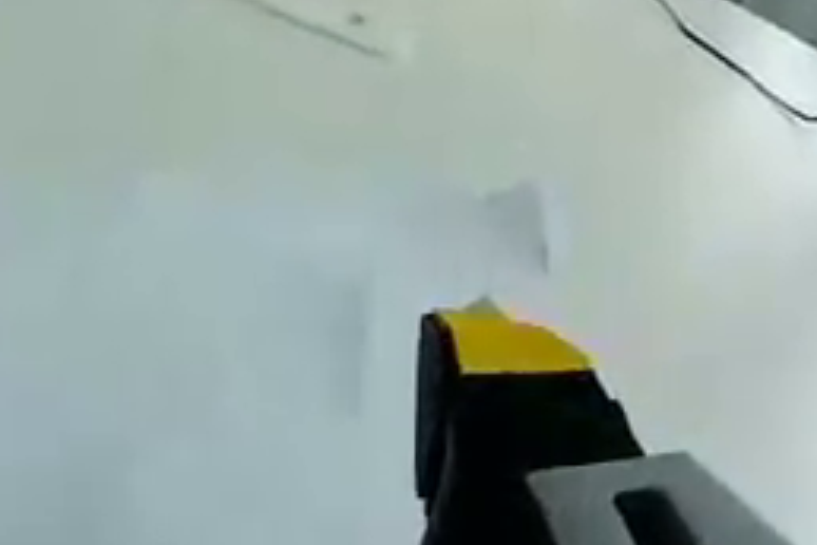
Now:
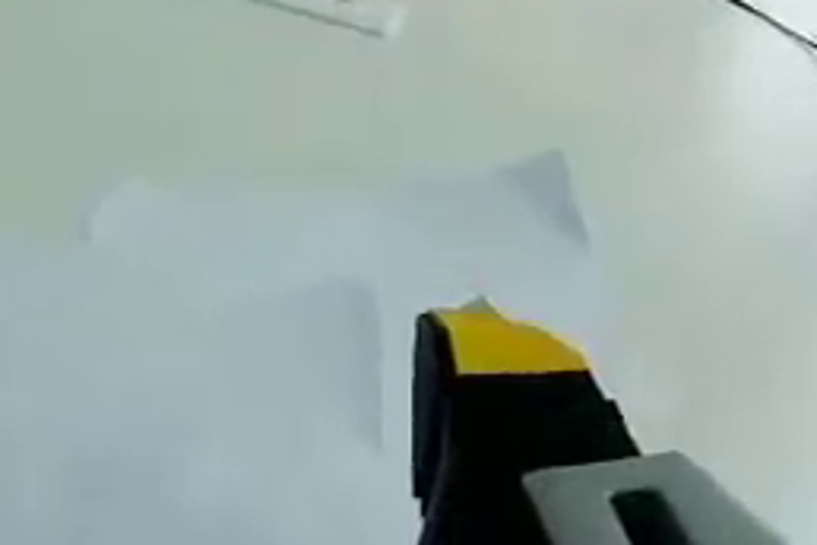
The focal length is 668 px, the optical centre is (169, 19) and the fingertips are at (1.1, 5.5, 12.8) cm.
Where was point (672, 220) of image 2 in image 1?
[635, 260]
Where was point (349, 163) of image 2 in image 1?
[357, 177]
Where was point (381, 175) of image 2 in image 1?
[384, 192]
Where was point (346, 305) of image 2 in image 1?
[343, 313]
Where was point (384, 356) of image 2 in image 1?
[378, 355]
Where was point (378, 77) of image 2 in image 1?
[384, 99]
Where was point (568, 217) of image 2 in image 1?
[540, 250]
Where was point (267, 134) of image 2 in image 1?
[287, 143]
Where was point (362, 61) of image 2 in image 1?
[371, 82]
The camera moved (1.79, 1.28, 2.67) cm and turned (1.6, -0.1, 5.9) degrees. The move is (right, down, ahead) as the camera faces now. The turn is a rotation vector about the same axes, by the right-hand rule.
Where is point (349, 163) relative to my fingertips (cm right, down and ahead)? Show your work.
Match in image 1: (357, 177)
Lens distortion: too large to triangulate
Estimated depth ≈ 26.7 cm
Right of the camera ≈ 7.5 cm
Down from the camera ≈ 6.0 cm
From the fingertips = (right, down, depth) − fingertips = (7.5, 6.0, 26.7) − (1.1, 5.5, 12.8) = (6.4, 0.5, 13.9) cm
Would closing now pinch that exact spot? no
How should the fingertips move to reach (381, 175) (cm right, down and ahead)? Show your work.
Match in image 1: (384, 192)
Lens distortion: too large to triangulate
Estimated depth ≈ 25.9 cm
Right of the camera ≈ 8.7 cm
Down from the camera ≈ 6.4 cm
From the fingertips = (right, down, depth) − fingertips = (8.7, 6.4, 25.9) − (1.1, 5.5, 12.8) = (7.6, 0.9, 13.1) cm
Would closing now pinch that exact spot? no
